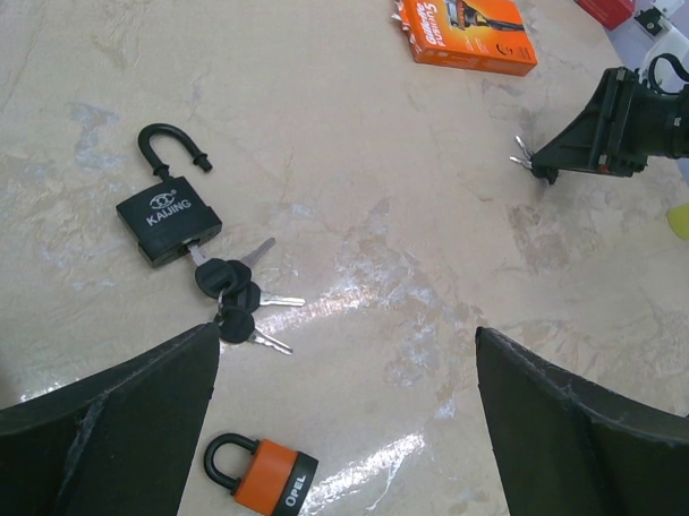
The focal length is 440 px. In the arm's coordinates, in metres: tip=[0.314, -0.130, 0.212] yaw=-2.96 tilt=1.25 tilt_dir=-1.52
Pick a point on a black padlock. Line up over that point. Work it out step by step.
Black padlock: pixel (167, 218)
Where the gripper would land: (250, 390)
Error right in the image ≈ -0.073 m
Error up in the image ≈ 0.108 m
Image right, in the arm's axes = (cos(yaw), sin(yaw)) = (cos(-2.96), sin(-2.96)) = (-0.984, -0.181)
Image up, in the arm's axes = (-sin(yaw), cos(yaw)) = (0.181, -0.984)
Move = error right · image right + error up · image up = -0.073 · (-0.984, -0.181) + 0.108 · (0.181, -0.984) = (0.091, -0.093) m
Target = tip + move = (0.314, -0.130) + (0.091, -0.093) = (0.405, -0.223) m
Length of the move = √(0.091² + (-0.093)²) = 0.130 m
Lined up before moving (within 0.02 m)? 0.130 ≥ 0.02, so no
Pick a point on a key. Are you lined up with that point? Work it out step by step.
Key: pixel (238, 327)
Where the gripper would land: (250, 390)
Error right in the image ≈ -0.015 m
Error up in the image ≈ 0.042 m
Image right, in the arm's axes = (cos(yaw), sin(yaw)) = (cos(-2.96), sin(-2.96)) = (-0.984, -0.181)
Image up, in the arm's axes = (-sin(yaw), cos(yaw)) = (0.181, -0.984)
Move = error right · image right + error up · image up = -0.015 · (-0.984, -0.181) + 0.042 · (0.181, -0.984) = (0.022, -0.039) m
Target = tip + move = (0.314, -0.130) + (0.022, -0.039) = (0.336, -0.169) m
Length of the move = √(0.022² + (-0.039)²) = 0.045 m
Lined up (within 0.02 m)? 0.045 ≥ 0.02, so no
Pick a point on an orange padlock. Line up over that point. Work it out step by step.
Orange padlock: pixel (273, 490)
Where the gripper would land: (250, 390)
Error right in the image ≈ 0.018 m
Error up in the image ≈ -0.064 m
Image right, in the arm's axes = (cos(yaw), sin(yaw)) = (cos(-2.96), sin(-2.96)) = (-0.984, -0.181)
Image up, in the arm's axes = (-sin(yaw), cos(yaw)) = (0.181, -0.984)
Move = error right · image right + error up · image up = 0.018 · (-0.984, -0.181) + (-0.064) · (0.181, -0.984) = (-0.029, 0.060) m
Target = tip + move = (0.314, -0.130) + (-0.029, 0.060) = (0.285, -0.070) m
Length of the move = √((-0.029)² + 0.060²) = 0.067 m
Lined up before moving (within 0.02 m)? 0.067 ≥ 0.02, so no
